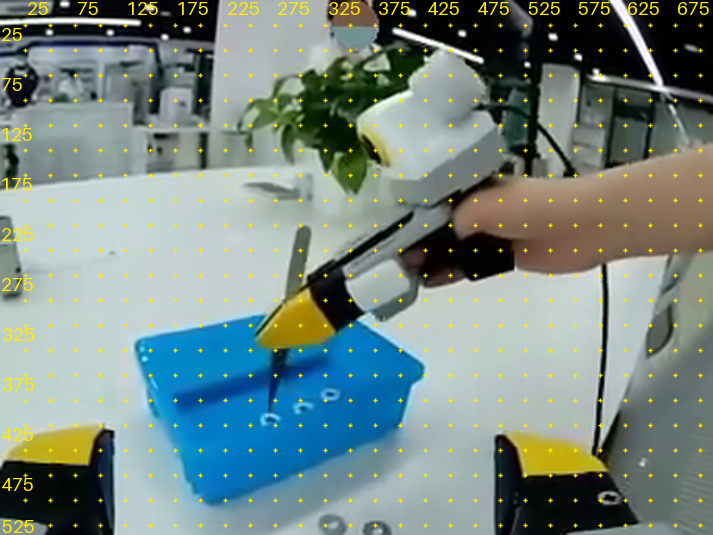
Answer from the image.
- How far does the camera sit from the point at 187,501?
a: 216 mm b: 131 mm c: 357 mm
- a
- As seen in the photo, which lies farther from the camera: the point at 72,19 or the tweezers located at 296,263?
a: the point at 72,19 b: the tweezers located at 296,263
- a
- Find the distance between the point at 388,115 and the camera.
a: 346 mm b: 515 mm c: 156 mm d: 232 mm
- d
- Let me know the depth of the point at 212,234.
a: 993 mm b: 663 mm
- b
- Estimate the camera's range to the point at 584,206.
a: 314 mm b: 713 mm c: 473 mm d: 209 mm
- d
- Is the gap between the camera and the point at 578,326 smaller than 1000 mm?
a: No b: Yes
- b
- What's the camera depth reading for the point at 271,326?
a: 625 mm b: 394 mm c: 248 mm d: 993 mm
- c
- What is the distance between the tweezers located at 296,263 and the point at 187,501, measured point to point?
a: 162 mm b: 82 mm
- a
